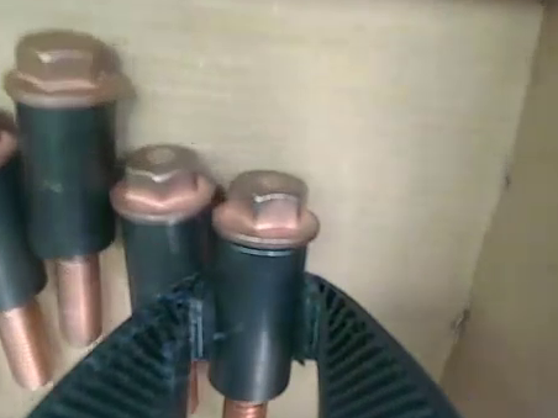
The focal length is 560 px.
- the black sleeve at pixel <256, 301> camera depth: 10.9 centimeters
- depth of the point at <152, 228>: 11.1 centimeters
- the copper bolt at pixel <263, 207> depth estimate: 10.3 centimeters
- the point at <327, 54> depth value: 11.0 centimeters
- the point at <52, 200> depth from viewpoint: 11.1 centimeters
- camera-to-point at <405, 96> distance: 11.3 centimeters
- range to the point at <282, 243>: 10.3 centimeters
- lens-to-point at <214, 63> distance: 11.2 centimeters
